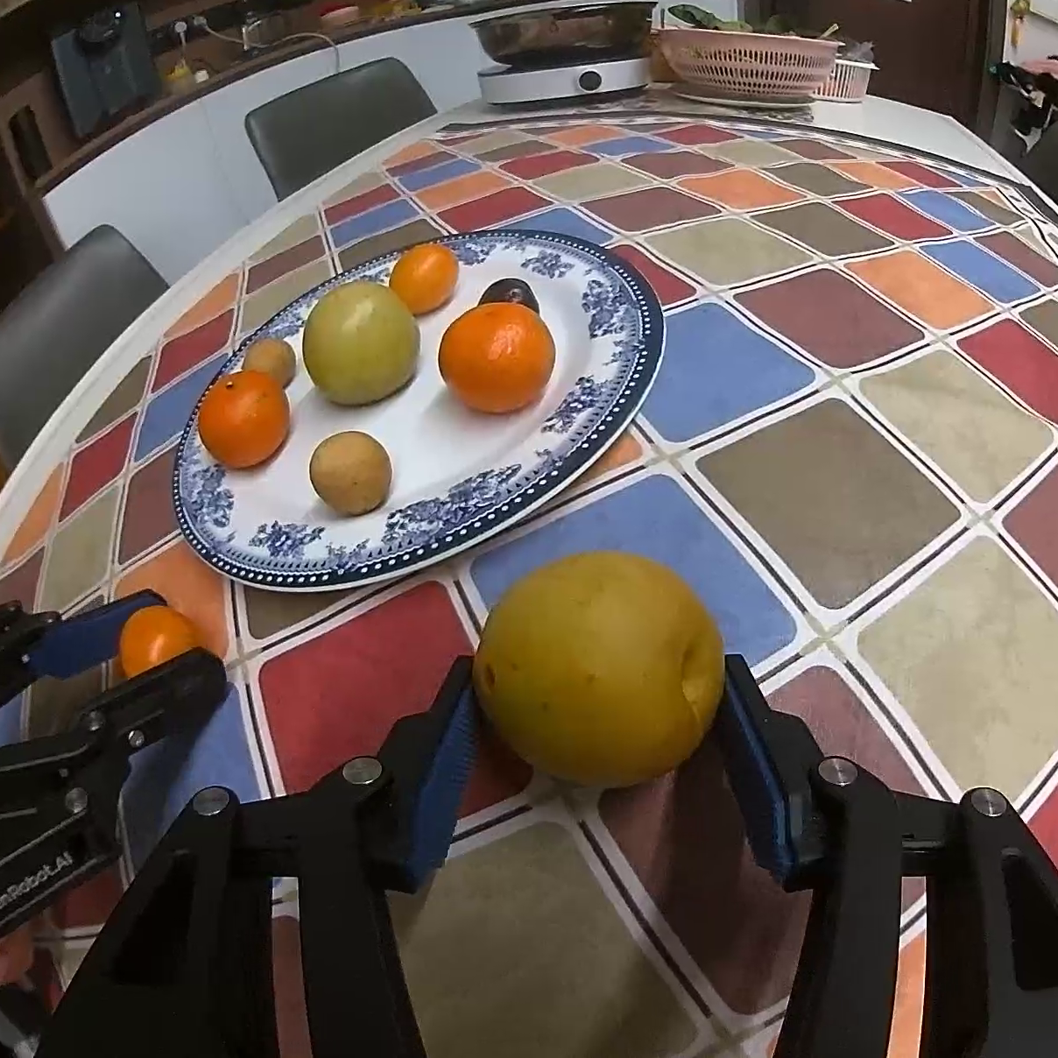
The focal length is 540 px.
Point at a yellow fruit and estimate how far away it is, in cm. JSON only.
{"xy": [597, 664], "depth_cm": 8.8}
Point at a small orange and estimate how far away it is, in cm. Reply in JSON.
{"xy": [242, 423], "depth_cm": 16.8}
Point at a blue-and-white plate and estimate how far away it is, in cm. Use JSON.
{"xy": [466, 475], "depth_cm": 16.6}
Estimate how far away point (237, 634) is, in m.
0.146
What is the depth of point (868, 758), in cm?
11.0
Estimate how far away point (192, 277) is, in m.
0.372
